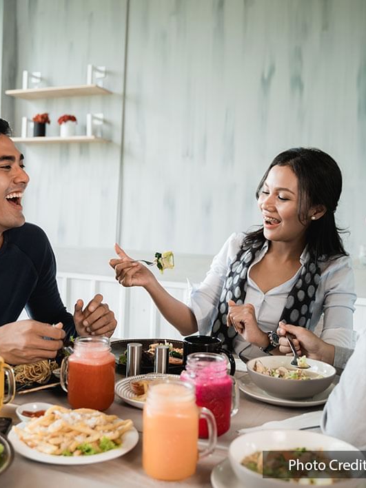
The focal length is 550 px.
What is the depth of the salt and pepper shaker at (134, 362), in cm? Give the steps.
Opposite edges: (134, 342), (133, 376)
Real span ≈ 8.9 cm
Apparent span = √((134 - 133)² + (376 - 342)²) = 34 px
Depth = focal length · real span / apparent span = 550 · 8.9 / 34 = 144.0 cm
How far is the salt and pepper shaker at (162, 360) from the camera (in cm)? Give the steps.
Opposite edges: (162, 344), (160, 373)
Real span ≈ 7.9 cm
Apparent span = √((162 - 160)² + (373 - 344)²) = 29 px
Depth = focal length · real span / apparent span = 550 · 7.9 / 29 = 149.8 cm
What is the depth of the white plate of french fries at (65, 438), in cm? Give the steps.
Opposite edges: (11, 429), (136, 445)
Real span ≈ 23.5 cm
Apparent span = √((136 - 11)² + (445 - 429)²) = 126 px
Depth = focal length · real span / apparent span = 550 · 23.5 / 126 = 102.6 cm
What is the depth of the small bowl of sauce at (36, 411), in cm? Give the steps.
Opposite edges: (17, 416), (53, 405)
Real span ≈ 8.0 cm
Apparent span = √((53 - 17)² + (416 - 405)²) = 38 px
Depth = focal length · real span / apparent span = 550 · 8.0 / 38 = 115.8 cm
